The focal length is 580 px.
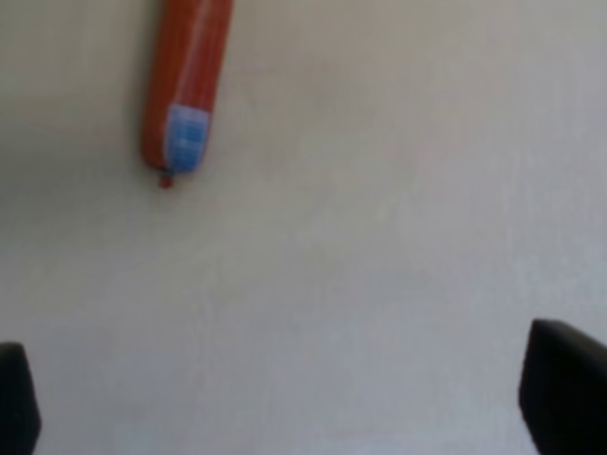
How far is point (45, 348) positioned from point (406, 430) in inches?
6.20

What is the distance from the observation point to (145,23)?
23.1cm

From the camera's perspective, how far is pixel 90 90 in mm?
228

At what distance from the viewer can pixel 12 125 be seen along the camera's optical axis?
0.224 meters

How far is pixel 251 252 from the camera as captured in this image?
0.243 metres

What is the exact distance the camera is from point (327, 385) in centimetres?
25.4

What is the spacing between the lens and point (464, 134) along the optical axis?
258mm

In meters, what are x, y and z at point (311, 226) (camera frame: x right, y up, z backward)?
(0.001, 0.006, -0.247)

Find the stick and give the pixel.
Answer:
[185, 85]

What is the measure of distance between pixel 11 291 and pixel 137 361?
0.180 feet

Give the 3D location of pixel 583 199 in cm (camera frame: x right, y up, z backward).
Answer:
(12.7, 1.9, -27.1)

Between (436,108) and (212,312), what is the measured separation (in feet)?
0.426

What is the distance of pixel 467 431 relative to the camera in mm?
269

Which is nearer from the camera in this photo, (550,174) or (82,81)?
(82,81)

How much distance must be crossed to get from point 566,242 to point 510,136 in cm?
5.6

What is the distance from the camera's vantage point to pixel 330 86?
0.245 meters
